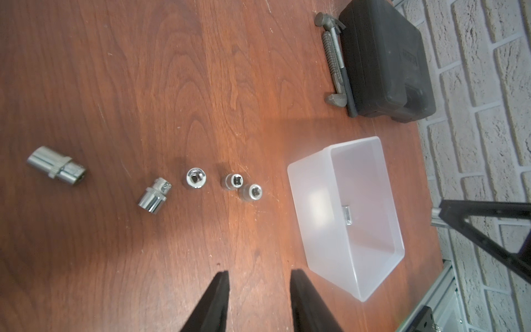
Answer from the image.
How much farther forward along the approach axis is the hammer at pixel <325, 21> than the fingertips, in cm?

32.4 cm.

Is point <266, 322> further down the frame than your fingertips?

Yes.

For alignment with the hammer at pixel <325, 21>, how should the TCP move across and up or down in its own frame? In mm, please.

Right 108 mm / up 157 mm.

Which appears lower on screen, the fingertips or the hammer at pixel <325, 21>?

The fingertips.

